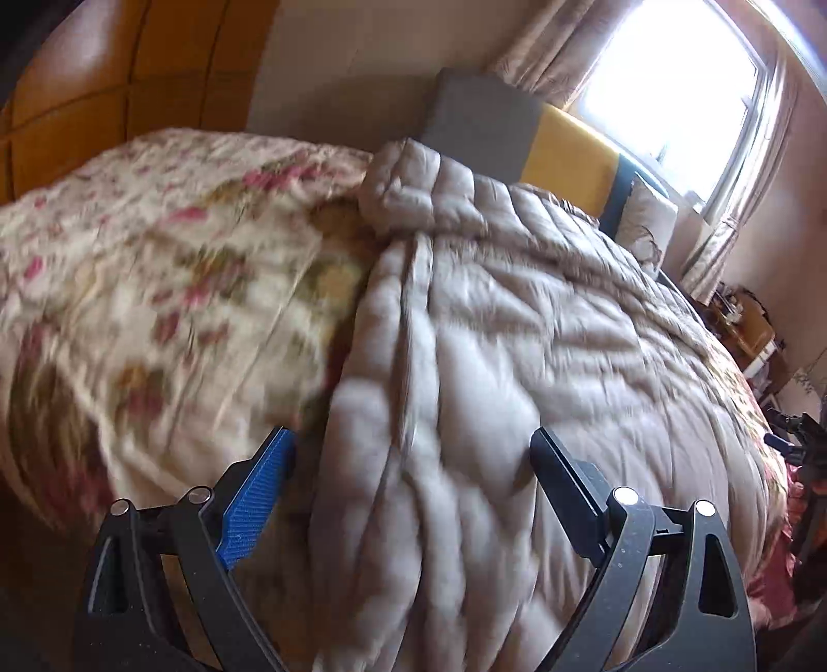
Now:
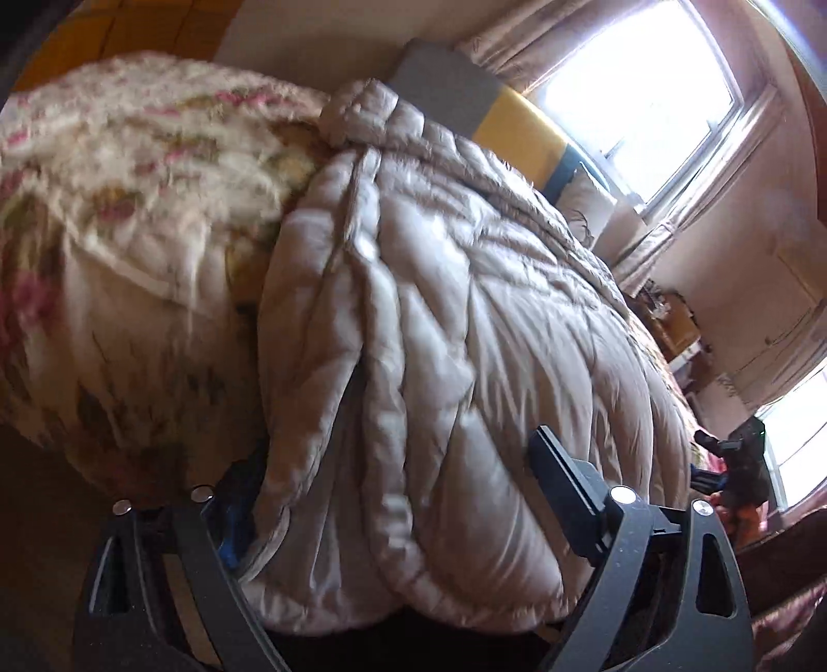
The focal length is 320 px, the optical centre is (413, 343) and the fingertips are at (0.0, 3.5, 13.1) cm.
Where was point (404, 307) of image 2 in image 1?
[466, 523]
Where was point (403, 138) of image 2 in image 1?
[454, 215]
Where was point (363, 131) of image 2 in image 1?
[408, 215]
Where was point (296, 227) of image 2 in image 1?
[344, 418]
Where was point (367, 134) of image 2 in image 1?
[413, 218]
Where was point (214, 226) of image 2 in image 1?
[252, 418]
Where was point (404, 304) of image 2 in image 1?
[466, 519]
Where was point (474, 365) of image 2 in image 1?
[539, 557]
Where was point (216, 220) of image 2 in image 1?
[252, 409]
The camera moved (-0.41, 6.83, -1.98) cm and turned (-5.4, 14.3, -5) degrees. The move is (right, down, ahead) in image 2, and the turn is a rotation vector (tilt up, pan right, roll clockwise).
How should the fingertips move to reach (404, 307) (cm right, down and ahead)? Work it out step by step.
In image 1: (466, 523)
Lens distortion: too large to triangulate
Estimated depth ≈ 11.2 cm
Right of the camera = (x - centre x) · depth / focal length = (404 - 413) · 11.2 / 320 = -0.3 cm
Down from the camera = (y - centre y) · depth / focal length = (307 - 343) · 11.2 / 320 = -1.3 cm
Offset = (right, down, depth) - fingertips = (-0.3, -1.3, 11.2) - (0.0, 3.5, 13.1) = (-0.3, -4.8, -1.9) cm
Is that point where the fingertips would close? no
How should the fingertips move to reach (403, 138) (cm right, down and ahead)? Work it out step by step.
In image 1: (454, 215)
Lens distortion: too large to triangulate
Estimated depth ≈ 24.1 cm
Right of the camera ≈ -0.8 cm
Down from the camera ≈ -18.2 cm
Offset = (right, down, depth) - fingertips = (-0.8, -18.2, 24.1) - (0.0, 3.5, 13.1) = (-0.8, -21.7, 11.0) cm
Is that point where the fingertips would close? no
